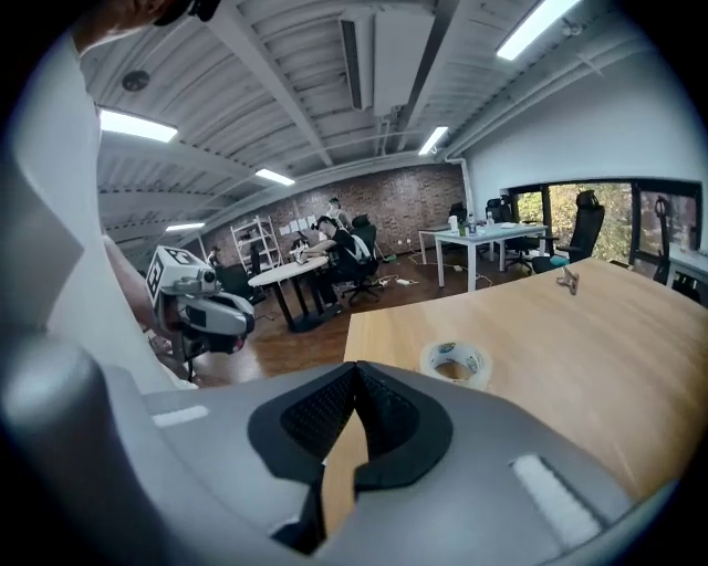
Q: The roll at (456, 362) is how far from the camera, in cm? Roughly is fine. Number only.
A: 25
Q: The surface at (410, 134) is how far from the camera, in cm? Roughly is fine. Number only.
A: 263
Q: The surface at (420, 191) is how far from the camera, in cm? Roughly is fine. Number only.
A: 366
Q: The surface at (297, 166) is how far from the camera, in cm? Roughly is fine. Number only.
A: 329
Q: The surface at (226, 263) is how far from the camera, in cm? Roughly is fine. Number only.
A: 466
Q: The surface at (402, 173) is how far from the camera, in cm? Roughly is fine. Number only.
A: 354
